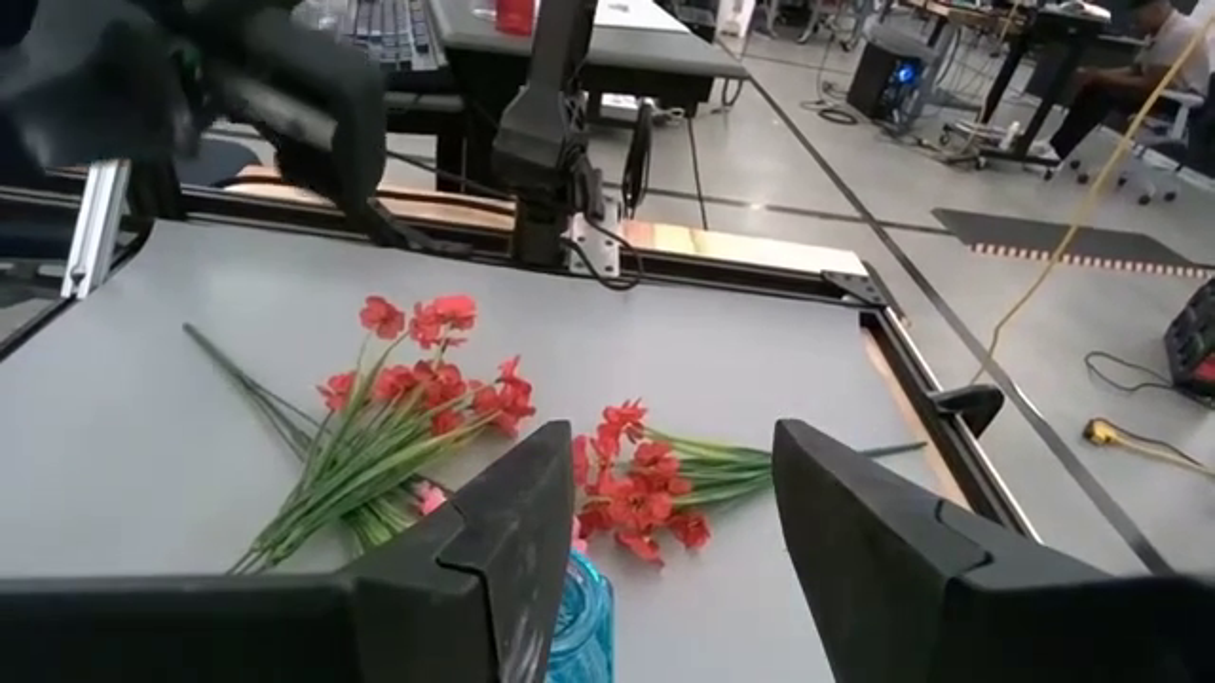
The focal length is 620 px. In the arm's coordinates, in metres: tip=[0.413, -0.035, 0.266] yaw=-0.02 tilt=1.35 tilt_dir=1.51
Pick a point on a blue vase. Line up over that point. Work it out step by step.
Blue vase: at (579, 657)
Spot straight below the gripper: below the picture
Error right in the picture ≈ 0.002 m
Error up in the picture ≈ 0.047 m
Picture right, in the arm's axes = (cos(yaw), sin(yaw)) = (cos(-0.02), sin(-0.02)) = (1.000, -0.020)
Picture up, in the arm's axes = (-sin(yaw), cos(yaw)) = (0.020, 1.000)
Move = error right × picture right + error up × picture up = 0.002 × (1.000, -0.020) + 0.047 × (0.020, 1.000) = (0.003, 0.047) m
New position = tip + move = (0.413, -0.035) + (0.003, 0.047) = (0.416, 0.012) m
Distance to move = √(0.003² + 0.047²) = 0.047 m
Lined up to begin with (within 0.02 m)? 0.047 ≥ 0.02, so no
